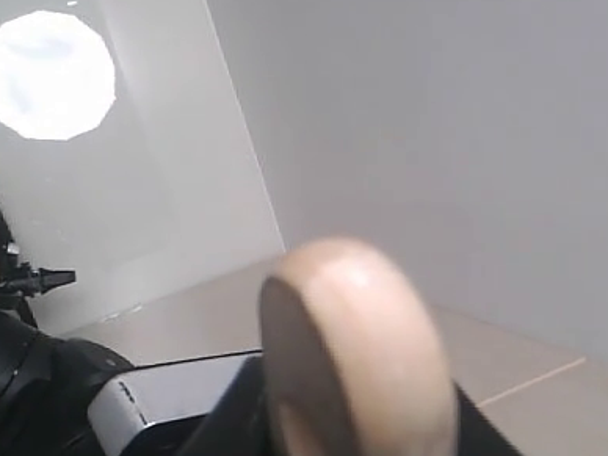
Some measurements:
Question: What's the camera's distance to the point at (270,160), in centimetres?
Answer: Approximately 200.6 centimetres.

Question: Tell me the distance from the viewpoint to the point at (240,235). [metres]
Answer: It's about 2.147 metres away.

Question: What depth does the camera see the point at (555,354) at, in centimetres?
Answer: 92.5 centimetres or so.

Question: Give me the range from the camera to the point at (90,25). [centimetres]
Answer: The depth is 192.1 centimetres.

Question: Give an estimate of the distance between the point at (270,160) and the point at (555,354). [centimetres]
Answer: They're about 119.4 centimetres apart.

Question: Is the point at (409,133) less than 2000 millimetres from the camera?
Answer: yes

